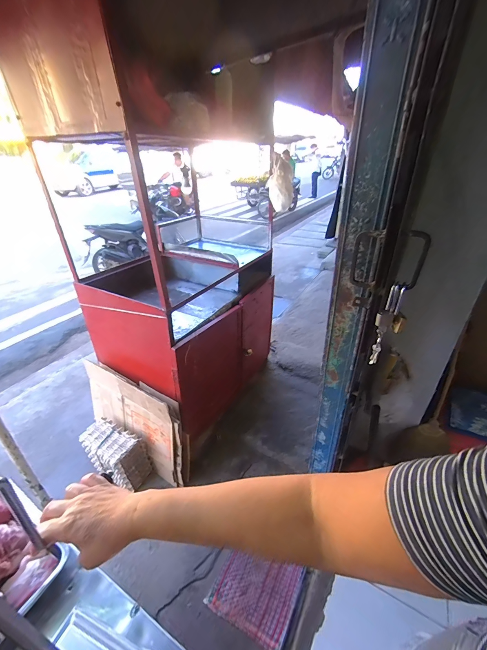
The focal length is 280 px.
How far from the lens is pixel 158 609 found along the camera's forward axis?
1.071 m

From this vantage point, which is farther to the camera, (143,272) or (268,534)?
(143,272)

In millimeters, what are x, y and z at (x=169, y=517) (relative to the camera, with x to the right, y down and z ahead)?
(-89, 231, 337)

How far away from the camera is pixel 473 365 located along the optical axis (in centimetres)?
152.1

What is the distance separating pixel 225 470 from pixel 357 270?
4.722ft

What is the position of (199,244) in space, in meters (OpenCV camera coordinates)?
(-0.318, -0.576, 2.015)

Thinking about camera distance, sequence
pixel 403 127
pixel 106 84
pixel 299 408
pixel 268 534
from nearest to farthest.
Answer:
pixel 268 534 < pixel 403 127 < pixel 106 84 < pixel 299 408

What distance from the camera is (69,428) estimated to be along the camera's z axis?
1812 mm

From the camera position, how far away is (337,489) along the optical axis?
0.958 feet

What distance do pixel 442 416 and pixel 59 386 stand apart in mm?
2448

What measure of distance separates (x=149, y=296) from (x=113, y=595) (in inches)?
48.91

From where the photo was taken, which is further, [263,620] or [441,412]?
[441,412]

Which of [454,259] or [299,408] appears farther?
[299,408]

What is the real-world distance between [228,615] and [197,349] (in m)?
1.115

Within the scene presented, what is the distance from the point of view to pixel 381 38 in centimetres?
46.0

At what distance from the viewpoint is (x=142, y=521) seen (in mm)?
338

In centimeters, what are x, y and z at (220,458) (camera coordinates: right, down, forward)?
(-13.9, 79.0, 165.9)

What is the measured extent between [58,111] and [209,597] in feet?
5.922

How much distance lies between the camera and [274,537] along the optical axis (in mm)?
295

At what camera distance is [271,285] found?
1.819m

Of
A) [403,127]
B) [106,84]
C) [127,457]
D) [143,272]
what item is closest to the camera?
[403,127]

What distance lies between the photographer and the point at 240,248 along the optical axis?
6.375 feet

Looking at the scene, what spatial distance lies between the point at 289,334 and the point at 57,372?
1933 mm
